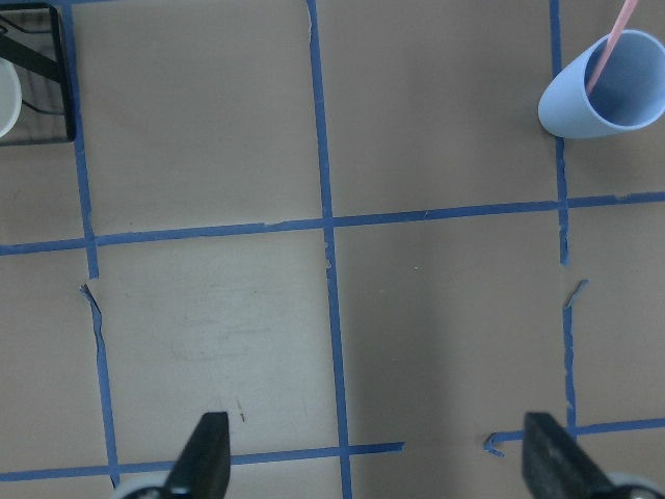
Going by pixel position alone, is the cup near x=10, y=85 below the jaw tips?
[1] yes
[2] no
[2]
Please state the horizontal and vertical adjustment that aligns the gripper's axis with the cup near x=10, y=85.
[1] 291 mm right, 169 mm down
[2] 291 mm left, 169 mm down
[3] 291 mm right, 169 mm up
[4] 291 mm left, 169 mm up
[4]
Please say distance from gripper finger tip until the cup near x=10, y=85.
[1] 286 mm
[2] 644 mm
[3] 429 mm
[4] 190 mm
[3]
